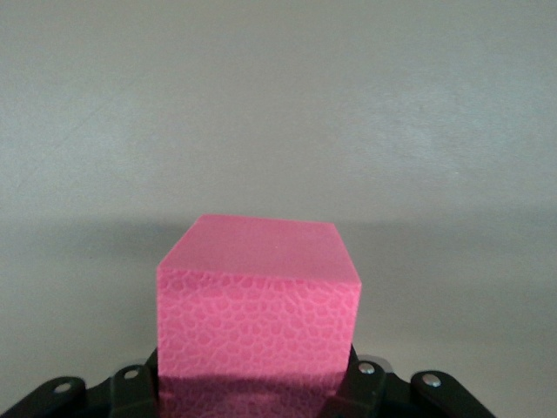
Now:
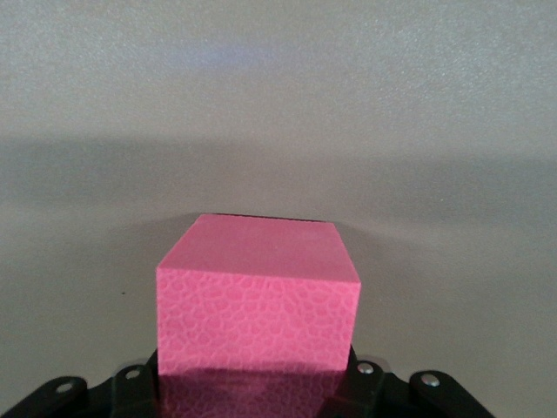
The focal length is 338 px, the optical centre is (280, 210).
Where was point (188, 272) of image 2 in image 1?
moved
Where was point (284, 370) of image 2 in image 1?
moved
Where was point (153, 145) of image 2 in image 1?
[70, 339]
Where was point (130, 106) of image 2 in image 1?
[58, 319]
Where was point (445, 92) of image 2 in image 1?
hidden
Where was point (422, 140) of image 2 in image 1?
hidden
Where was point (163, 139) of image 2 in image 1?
[75, 335]
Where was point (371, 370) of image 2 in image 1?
on the gripper
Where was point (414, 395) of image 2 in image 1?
on the gripper
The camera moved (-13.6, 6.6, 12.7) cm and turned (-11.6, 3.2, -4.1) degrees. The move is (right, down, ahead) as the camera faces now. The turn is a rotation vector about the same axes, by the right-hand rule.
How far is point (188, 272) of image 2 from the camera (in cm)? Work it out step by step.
In image 1: it moved, so can't triangulate
Depth ≈ 9.4 cm
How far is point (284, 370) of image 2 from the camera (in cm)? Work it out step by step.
In image 1: it moved, so can't triangulate
Depth ≈ 10.2 cm
